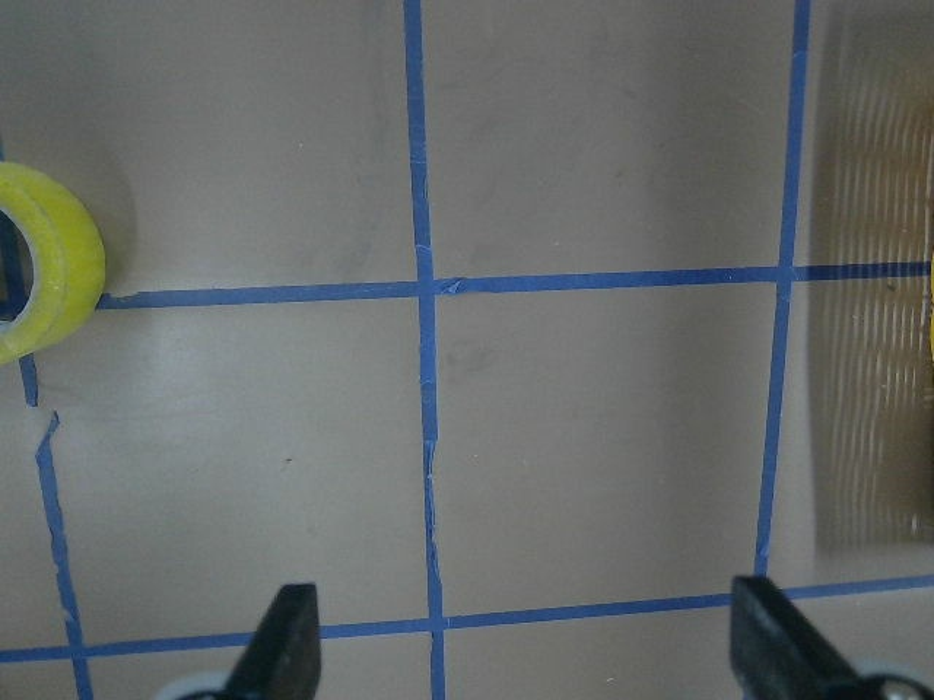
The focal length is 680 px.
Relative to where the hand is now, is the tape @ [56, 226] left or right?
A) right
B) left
B
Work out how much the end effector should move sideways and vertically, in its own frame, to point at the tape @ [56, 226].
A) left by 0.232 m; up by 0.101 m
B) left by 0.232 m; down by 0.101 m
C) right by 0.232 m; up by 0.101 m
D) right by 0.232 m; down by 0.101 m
A
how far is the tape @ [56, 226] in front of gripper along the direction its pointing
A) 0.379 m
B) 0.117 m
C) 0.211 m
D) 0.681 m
C
